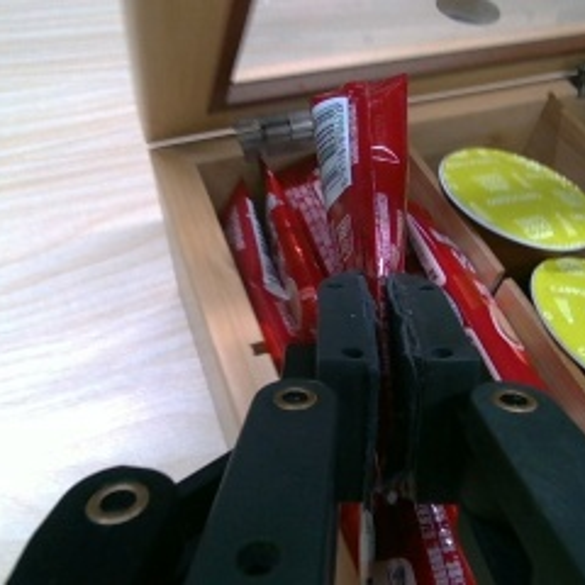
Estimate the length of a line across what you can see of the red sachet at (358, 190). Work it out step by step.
Actual size ~ 1.9 cm
Endpoints: (322, 190), (403, 190)
Size in the image = 403 - 322 = 81 px
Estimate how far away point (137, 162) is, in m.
0.27
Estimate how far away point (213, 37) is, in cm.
11.4
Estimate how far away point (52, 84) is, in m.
0.30
